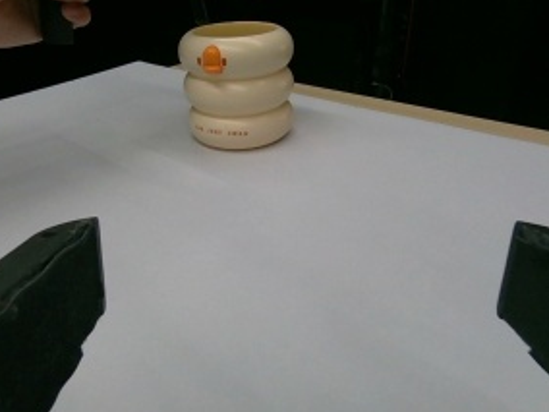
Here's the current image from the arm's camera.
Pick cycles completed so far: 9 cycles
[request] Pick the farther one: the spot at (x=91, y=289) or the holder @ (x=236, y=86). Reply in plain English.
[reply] That would be the holder @ (x=236, y=86).
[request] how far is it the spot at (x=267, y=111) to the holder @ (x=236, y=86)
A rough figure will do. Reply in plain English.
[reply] That's roughly 39mm.
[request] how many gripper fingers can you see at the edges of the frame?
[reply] Two
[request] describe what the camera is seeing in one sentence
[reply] A cream cup-like container made of stacked rounded rings, with an orange beak on it, stands on a white surface between two dark gripper fingers, with part of a hand at the upper left.
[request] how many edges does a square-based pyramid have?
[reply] 8 edges
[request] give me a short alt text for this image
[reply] Gripper view of a duck-faced container
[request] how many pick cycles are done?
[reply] 9 cycles
